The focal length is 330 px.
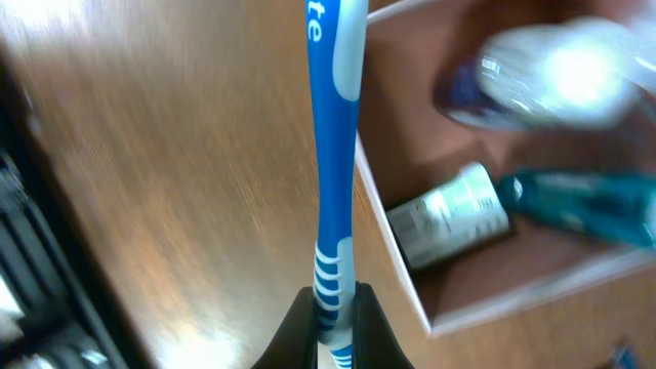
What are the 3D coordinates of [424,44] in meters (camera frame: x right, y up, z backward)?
(0.084, 0.117, -0.279)

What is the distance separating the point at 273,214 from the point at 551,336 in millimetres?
278

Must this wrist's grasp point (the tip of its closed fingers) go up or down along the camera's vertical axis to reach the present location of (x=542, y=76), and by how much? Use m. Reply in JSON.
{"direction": "up", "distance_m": 0.089}

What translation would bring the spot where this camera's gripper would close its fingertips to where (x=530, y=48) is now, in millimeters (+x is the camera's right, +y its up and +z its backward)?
(108, 106, -79)

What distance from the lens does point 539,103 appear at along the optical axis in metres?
0.174

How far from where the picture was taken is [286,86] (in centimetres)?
28.4

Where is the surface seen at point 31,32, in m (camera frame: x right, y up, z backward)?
(-0.251, 0.129, -0.282)

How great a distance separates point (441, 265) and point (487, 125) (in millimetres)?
123

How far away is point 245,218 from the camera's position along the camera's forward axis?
29.5cm

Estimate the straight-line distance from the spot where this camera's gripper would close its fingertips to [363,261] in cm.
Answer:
20.8

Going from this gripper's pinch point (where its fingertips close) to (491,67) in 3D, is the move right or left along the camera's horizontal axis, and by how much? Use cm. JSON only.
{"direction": "right", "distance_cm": 9.5}

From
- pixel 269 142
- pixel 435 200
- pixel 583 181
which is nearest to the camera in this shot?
pixel 583 181

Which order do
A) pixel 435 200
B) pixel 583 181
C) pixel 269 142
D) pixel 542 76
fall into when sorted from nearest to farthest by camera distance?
pixel 542 76 → pixel 583 181 → pixel 435 200 → pixel 269 142

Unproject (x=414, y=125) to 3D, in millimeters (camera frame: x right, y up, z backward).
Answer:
(77, 49, -285)

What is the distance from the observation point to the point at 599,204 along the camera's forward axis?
188 mm

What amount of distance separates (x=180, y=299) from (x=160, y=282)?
0.96 inches

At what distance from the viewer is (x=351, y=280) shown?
8.6cm

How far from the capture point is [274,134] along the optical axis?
0.288m

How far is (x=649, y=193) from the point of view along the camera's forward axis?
16.2 centimetres

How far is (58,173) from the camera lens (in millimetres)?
293

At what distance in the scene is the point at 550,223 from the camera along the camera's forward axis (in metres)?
0.249

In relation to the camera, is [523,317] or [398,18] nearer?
[398,18]

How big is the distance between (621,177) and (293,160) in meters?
0.220

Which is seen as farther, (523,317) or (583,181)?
(523,317)

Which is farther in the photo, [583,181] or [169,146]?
[169,146]

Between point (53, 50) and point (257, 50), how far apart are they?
17.6cm

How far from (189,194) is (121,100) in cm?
9.9
